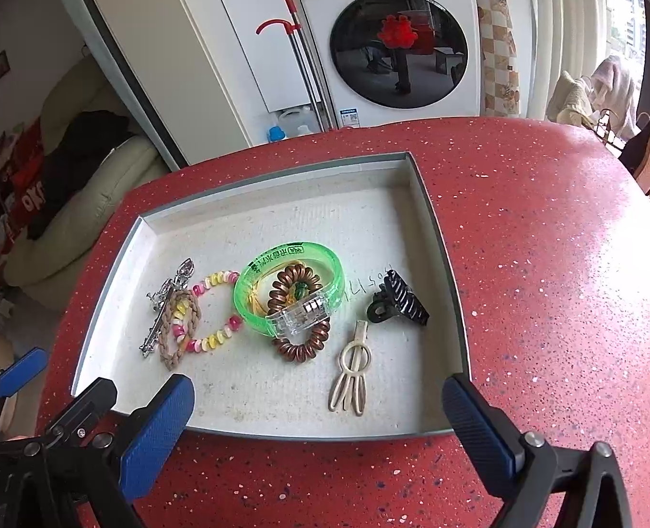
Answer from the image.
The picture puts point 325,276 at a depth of 19.5 cm.
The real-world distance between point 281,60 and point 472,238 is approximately 108.1 cm.
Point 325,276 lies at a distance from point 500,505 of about 18.3 cm.
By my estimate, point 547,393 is 12.8 cm from the camera.
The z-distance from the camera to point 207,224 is 29.0 cm.
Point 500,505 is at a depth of 9.8 cm.
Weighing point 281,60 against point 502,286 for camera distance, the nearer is point 502,286.
